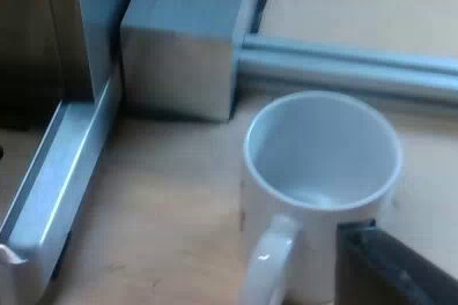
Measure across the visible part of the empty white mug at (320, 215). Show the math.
True size ≈ 12.1 cm
Endpoints: (319, 302), (323, 91)
Apparent size = sqrt((323 - 319)^2 + (302 - 91)^2) = 211 px
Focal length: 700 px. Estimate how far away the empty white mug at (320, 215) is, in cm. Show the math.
Distance from the camera = focal length * true size / apparent size = 700 * 12.1 / 211 = 40.1 cm
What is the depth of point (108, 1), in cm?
46.6
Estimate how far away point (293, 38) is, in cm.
56.8
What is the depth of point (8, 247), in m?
0.391
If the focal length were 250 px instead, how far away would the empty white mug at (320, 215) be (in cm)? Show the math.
Distance from the camera = focal length * true size / apparent size = 250 * 12.1 / 211 = 14.3 cm
